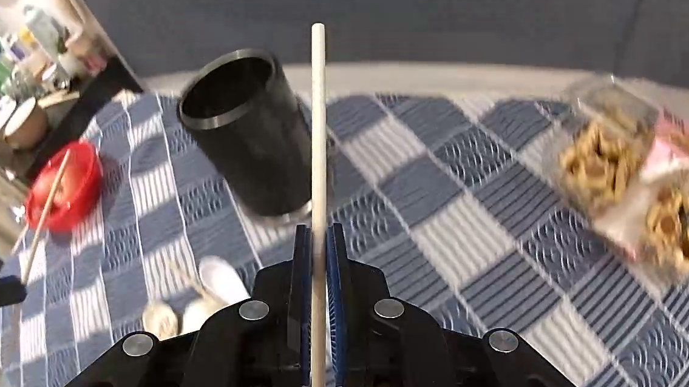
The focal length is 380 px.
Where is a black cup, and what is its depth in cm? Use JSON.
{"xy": [238, 109], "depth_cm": 30.2}
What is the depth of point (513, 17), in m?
0.38
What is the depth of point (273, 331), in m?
0.08
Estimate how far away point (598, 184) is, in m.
0.27
